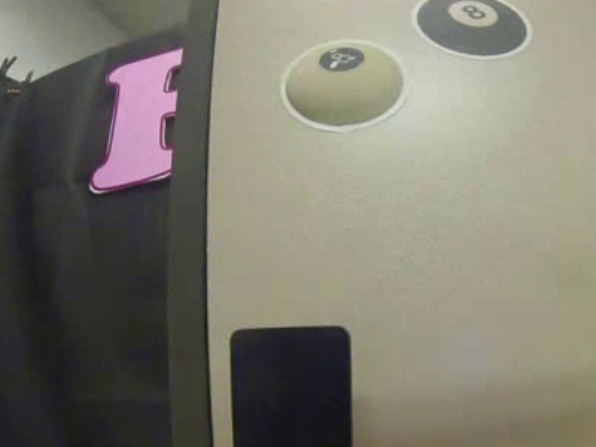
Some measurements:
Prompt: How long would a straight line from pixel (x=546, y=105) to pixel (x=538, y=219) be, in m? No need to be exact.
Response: 0.05 m

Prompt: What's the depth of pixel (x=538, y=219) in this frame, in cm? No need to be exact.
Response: 14 cm

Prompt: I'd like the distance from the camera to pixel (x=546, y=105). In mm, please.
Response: 152 mm

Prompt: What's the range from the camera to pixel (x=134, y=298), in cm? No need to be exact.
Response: 67 cm

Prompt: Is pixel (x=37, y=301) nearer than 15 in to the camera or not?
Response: Nope

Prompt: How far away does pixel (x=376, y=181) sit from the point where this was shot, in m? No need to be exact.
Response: 0.15 m

